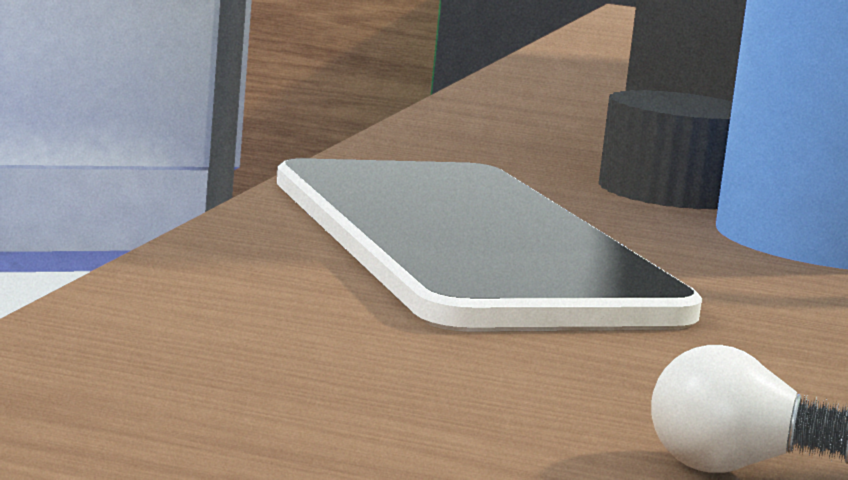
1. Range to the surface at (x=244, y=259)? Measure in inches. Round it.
around 19 inches
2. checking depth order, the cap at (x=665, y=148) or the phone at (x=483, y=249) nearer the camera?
the phone
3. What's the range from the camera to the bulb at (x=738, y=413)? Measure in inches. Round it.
around 13 inches
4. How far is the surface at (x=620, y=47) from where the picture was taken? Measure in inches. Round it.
around 38 inches
